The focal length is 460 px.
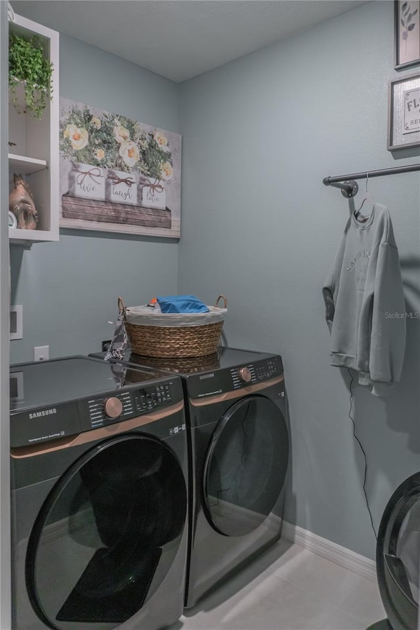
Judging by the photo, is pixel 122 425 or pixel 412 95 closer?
pixel 122 425

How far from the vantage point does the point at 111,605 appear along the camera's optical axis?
57.3 inches

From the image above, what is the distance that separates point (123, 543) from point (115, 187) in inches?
63.7

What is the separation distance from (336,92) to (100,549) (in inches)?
77.5

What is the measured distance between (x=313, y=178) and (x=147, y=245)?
37.3 inches

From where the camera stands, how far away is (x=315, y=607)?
179 cm

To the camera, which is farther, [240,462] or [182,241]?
[182,241]

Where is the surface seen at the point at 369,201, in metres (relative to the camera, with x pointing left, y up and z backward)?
(-0.64, 0.45, -1.84)

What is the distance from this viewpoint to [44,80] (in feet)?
5.49

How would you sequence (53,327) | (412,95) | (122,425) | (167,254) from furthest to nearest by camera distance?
(167,254) → (53,327) → (412,95) → (122,425)

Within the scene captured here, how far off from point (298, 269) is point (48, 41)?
4.45ft

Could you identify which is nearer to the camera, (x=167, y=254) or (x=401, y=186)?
(x=401, y=186)

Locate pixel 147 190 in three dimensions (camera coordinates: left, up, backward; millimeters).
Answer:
(334, 663, -2467)

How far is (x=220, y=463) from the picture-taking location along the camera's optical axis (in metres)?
1.79

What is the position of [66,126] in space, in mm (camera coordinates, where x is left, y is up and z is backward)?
(654, 861, -2111)

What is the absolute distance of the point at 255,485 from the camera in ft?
6.48

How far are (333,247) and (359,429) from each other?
79cm

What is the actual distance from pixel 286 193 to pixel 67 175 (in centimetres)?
102

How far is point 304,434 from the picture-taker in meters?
2.17

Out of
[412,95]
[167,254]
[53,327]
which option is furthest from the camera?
[167,254]

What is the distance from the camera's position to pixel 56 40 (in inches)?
67.4

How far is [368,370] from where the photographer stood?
1760 millimetres

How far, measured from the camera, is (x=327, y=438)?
209 cm
